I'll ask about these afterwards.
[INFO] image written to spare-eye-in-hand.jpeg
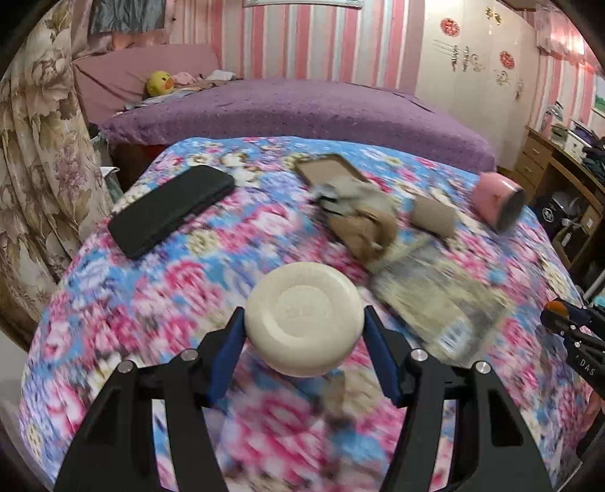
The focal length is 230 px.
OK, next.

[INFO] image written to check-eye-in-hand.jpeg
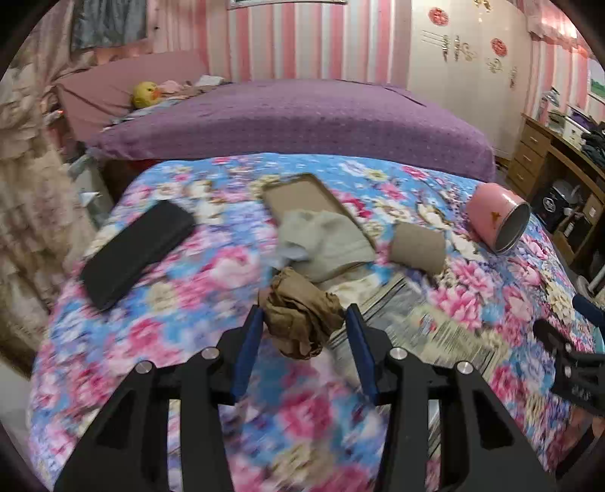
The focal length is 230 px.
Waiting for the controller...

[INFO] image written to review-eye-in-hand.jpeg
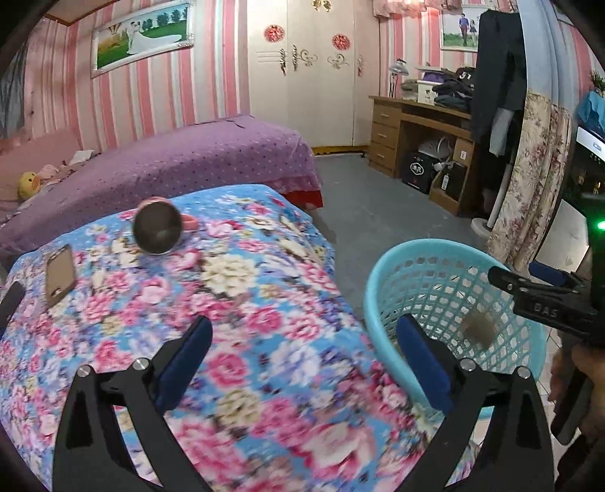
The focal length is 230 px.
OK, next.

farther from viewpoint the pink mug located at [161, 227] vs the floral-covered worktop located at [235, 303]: the pink mug
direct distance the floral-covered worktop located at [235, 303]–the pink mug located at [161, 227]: 0.19 meters
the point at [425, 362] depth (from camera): 0.08 meters
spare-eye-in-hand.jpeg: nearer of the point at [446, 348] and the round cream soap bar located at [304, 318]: the round cream soap bar located at [304, 318]
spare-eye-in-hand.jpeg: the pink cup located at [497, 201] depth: 0.22 meters
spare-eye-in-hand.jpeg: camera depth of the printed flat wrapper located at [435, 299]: 0.16 meters
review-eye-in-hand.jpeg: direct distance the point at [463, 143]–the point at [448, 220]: 0.56 meters
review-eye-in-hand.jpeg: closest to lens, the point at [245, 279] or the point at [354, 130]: the point at [245, 279]
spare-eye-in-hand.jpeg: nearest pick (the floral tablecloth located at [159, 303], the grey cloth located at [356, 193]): the floral tablecloth
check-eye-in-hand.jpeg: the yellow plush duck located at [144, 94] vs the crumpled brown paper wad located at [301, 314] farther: the yellow plush duck
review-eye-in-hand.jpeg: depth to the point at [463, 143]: 1.18 meters
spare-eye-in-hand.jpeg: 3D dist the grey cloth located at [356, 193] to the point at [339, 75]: 2.74 meters
